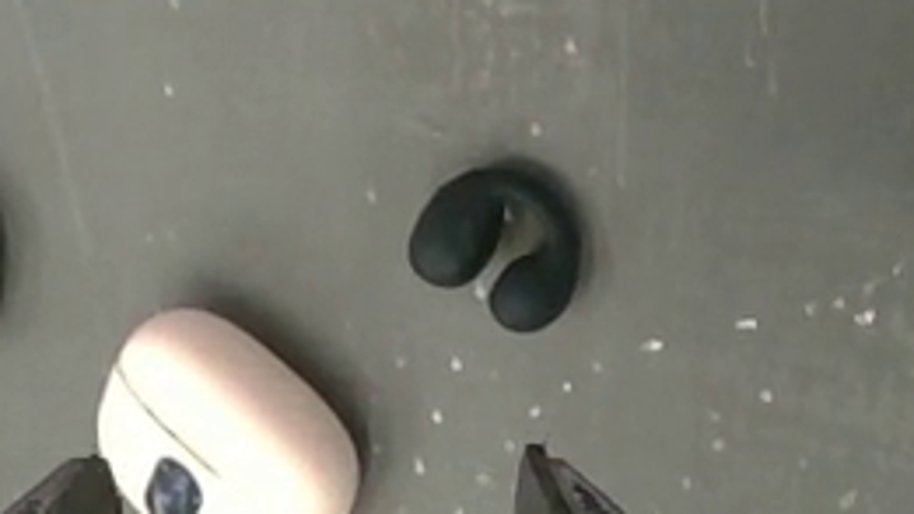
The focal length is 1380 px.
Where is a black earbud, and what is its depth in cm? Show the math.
Location: (495, 218)
Opposite edges: (430, 196), (576, 281)
Apparent span = sqrt((576 - 430)**2 + (281 - 196)**2) = 169 px
True span ~ 2.6 cm
Depth = focal length * true span / apparent span = 1380 * 2.6 / 169 = 21.2 cm
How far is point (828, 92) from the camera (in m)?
0.183
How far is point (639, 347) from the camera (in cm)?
21.4
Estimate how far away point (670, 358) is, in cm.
21.1
